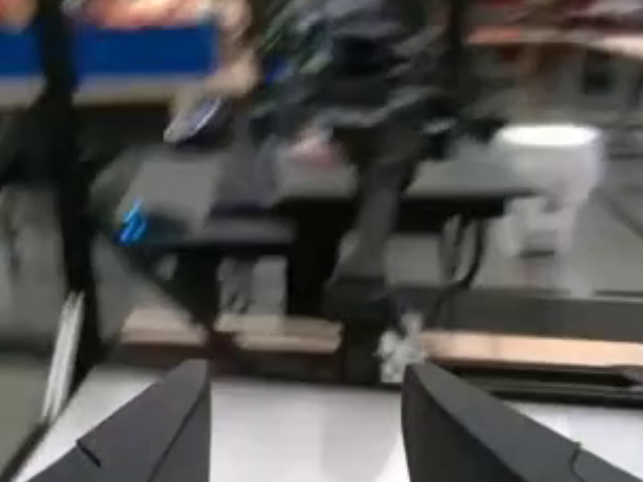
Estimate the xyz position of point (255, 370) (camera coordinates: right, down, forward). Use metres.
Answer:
(-0.082, 0.158, 0.820)

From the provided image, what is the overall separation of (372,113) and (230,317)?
0.382m

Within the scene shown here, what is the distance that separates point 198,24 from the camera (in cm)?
164.6

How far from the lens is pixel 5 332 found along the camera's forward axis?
843mm

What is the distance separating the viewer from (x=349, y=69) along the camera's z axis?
629 mm

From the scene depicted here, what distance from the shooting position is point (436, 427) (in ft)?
0.289

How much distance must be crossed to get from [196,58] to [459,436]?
167.0cm

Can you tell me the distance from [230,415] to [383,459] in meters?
0.171

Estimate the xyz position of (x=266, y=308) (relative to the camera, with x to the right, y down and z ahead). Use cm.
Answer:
(-7.6, 9.2, 91.5)

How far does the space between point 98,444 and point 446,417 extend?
0.042 metres

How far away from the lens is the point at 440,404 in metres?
0.087

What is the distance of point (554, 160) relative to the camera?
307.9 cm

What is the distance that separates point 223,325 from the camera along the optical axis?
882mm

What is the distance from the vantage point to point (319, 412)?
753 mm

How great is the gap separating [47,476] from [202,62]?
1681mm

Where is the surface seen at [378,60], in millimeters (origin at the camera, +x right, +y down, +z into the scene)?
(48, -159, 619)

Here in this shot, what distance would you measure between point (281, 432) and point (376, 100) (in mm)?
353

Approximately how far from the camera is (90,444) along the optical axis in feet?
0.233
